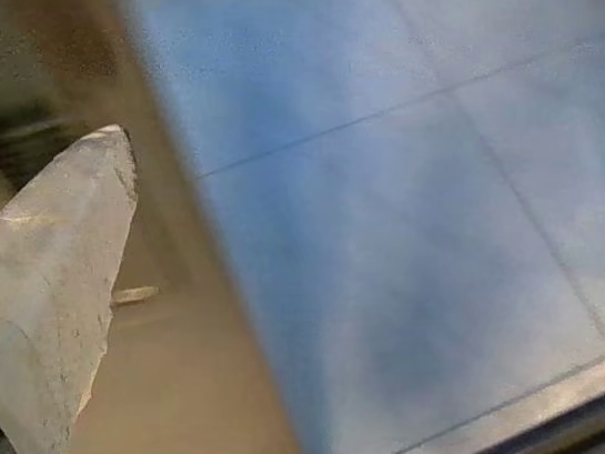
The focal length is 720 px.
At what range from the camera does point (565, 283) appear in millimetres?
1233

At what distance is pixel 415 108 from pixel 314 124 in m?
0.204

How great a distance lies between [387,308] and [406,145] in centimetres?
33.2

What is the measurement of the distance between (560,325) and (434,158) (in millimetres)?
386

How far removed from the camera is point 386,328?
3.991 feet

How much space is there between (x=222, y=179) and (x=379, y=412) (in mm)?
514

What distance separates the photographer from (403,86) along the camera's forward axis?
4.735ft

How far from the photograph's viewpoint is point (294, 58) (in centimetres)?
148.9

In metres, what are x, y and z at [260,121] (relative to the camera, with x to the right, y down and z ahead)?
(-0.081, -0.207, 1.420)

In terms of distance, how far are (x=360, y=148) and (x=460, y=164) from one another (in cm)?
19.3

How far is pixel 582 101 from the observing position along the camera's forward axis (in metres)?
1.404

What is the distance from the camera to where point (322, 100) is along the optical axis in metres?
1.436

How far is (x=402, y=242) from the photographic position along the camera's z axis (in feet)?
4.219

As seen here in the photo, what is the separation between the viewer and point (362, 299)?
124.2 centimetres

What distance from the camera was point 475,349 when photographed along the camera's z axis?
1.189 m

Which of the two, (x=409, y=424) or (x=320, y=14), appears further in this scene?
(x=320, y=14)

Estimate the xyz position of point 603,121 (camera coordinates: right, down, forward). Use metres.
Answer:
(0.595, -0.208, 1.379)

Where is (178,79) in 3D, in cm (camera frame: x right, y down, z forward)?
(-25.0, -29.9, 147.2)

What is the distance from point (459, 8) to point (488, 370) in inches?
31.27

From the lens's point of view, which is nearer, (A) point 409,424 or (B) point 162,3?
(A) point 409,424

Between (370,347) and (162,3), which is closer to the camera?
(370,347)
